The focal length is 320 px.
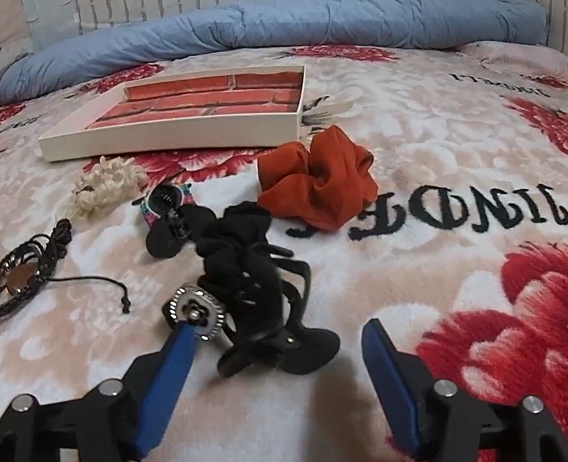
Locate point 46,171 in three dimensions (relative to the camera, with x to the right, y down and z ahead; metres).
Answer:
(-0.299, -0.077, 0.323)

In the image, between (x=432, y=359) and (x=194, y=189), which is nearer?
(x=432, y=359)

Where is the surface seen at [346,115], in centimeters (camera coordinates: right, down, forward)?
(7.5, -13.7, 36.2)

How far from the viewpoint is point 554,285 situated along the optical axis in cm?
14.3

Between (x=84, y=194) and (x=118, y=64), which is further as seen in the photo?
(x=118, y=64)

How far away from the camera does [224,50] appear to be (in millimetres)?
826

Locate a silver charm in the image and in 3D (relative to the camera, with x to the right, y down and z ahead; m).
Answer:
(196, 312), at (-0.033, 0.031, 0.119)

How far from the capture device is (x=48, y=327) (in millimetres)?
145

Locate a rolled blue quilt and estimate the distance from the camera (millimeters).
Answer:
(276,24), 770 millimeters

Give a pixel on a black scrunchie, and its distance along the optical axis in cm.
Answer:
(260,282), 12.0 cm

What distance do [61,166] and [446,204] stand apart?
414 millimetres

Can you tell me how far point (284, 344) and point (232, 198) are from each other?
0.492 feet

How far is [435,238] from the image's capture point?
0.189 metres

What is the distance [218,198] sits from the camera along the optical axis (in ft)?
0.803

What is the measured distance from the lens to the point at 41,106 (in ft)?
2.254

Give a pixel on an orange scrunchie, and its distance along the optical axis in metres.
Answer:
(318, 182), 0.189 metres

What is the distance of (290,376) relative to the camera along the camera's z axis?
0.410 feet

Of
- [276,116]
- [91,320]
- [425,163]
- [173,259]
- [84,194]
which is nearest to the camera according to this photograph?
[91,320]

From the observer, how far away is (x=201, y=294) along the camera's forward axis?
0.120 meters

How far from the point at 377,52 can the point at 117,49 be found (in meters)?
0.755

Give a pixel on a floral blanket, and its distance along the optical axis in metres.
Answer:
(511, 208), 0.207 metres

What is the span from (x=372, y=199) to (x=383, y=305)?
0.088 meters
